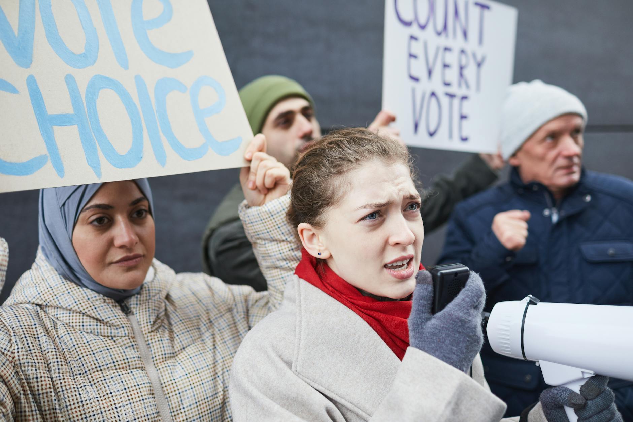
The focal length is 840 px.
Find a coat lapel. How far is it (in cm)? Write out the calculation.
Position in the image: (340, 352)
Edge pixels: (295, 284), (378, 404)
Size in the image = √((378 − 295)² + (404 − 284)²) = 146 px
Real size ≈ 22.9 cm
Distance = focal length × real size ÷ size in the image = 840 × 22.9 ÷ 146 = 131.8 cm
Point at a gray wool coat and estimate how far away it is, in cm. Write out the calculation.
Position in the image: (348, 371)
Edge pixels: (239, 351), (540, 409)
Size in the image = √((540 − 239)² + (409 − 351)²) = 307 px
Real size ≈ 47.0 cm
Distance = focal length × real size ÷ size in the image = 840 × 47.0 ÷ 307 = 128.6 cm
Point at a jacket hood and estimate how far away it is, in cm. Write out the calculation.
Position in the image: (89, 299)
Edge pixels: (11, 292), (163, 303)
Size in the image = √((163 − 11)² + (303 − 292)²) = 152 px
Real size ≈ 26.1 cm
Distance = focal length × real size ÷ size in the image = 840 × 26.1 ÷ 152 = 144.2 cm
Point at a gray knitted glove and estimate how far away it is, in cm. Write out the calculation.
Position in the image: (448, 322)
Edge pixels: (427, 271), (459, 370)
Size in the image = √((459 − 427)² + (370 − 271)²) = 104 px
Real size ≈ 14.8 cm
Distance = focal length × real size ÷ size in the image = 840 × 14.8 ÷ 104 = 119.5 cm
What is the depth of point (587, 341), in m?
1.20
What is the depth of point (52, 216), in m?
1.48
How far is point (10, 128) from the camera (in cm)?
129.2
